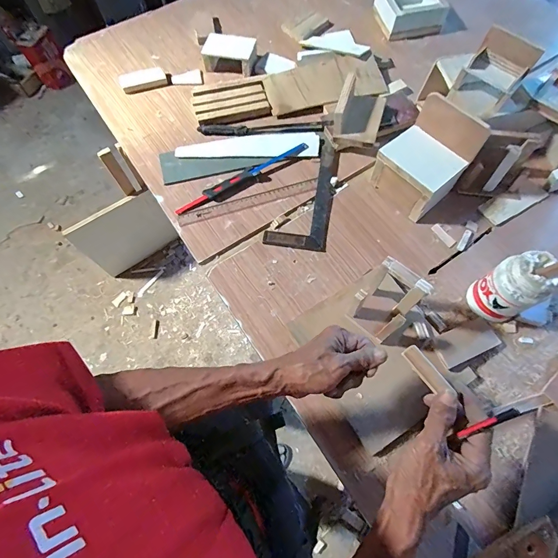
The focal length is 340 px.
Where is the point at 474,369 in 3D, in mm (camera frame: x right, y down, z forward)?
(318, 148, 546)

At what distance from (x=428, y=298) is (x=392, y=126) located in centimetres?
39.1

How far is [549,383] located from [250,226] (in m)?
0.570

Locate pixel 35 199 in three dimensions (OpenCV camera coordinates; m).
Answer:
(-1.231, -0.400, 1.699)

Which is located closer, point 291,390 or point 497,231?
point 291,390

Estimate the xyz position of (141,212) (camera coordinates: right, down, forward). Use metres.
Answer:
(-0.611, -0.296, 1.491)

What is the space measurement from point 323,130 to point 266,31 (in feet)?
1.255

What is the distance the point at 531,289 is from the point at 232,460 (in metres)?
0.461

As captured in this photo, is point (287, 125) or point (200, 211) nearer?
point (200, 211)

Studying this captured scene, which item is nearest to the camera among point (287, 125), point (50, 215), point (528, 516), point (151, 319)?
point (528, 516)

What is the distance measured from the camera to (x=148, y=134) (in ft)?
2.513

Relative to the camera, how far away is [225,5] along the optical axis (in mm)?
940

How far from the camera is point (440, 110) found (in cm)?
59.9

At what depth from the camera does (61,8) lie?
173.9 cm

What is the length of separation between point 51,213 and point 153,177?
1263 millimetres

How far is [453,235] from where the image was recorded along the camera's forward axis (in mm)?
654

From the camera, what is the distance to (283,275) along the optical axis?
0.620 metres

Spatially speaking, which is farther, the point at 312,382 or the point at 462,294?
the point at 462,294

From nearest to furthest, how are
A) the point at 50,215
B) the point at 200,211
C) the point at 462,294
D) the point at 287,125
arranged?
1. the point at 462,294
2. the point at 200,211
3. the point at 287,125
4. the point at 50,215

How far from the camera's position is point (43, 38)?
178.6 centimetres

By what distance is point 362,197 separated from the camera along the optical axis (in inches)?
27.51

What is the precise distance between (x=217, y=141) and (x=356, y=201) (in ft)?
1.095

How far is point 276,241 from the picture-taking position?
2.109ft
